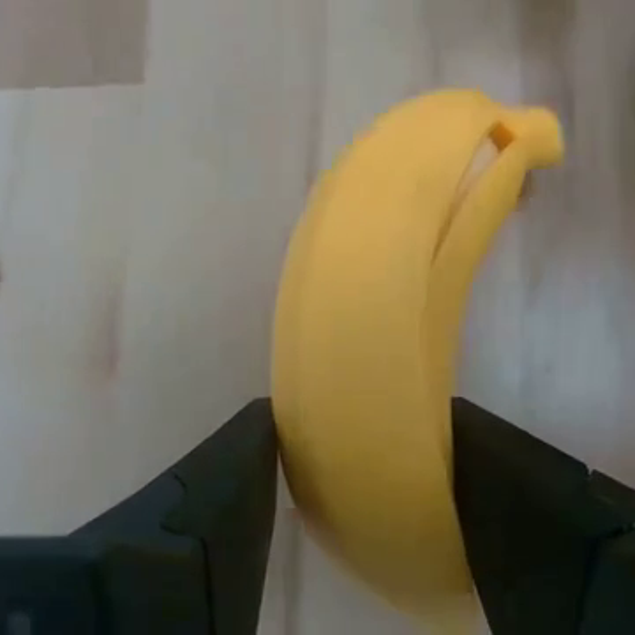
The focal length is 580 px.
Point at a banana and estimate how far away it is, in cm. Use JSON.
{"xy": [395, 230], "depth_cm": 8.9}
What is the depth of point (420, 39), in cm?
12.9
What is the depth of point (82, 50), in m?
0.141
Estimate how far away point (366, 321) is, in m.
0.087
